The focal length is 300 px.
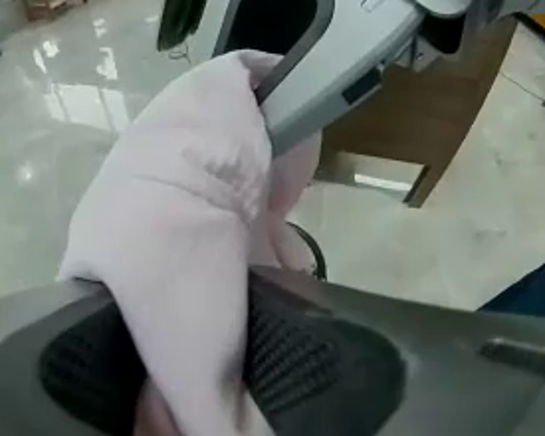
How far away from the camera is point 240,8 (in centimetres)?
11.8

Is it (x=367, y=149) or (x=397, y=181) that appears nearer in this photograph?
(x=367, y=149)

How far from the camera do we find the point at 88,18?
185.6 centimetres

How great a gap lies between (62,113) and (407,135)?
1.465 metres

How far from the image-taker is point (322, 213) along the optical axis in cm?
103.9

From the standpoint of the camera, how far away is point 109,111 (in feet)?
3.965

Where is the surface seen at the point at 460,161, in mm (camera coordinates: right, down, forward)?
(804, -192, 1236)

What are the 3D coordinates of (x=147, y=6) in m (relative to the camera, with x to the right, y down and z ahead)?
(-1.052, -1.866, 2.048)

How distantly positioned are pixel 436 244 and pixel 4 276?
4.533 ft

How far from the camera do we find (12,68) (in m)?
1.334

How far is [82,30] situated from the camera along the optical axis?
5.575 feet

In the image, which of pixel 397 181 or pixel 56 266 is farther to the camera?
pixel 397 181

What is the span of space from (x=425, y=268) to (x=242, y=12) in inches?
39.94

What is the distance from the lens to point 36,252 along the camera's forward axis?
2.606 ft

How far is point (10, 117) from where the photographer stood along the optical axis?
1.087 metres

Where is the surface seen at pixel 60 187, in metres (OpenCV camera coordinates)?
(-0.778, -0.074, 0.938)

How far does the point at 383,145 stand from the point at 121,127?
1041 millimetres

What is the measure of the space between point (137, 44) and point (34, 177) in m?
1.235

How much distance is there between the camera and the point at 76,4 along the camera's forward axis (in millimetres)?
2063

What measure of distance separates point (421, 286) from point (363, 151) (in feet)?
1.443
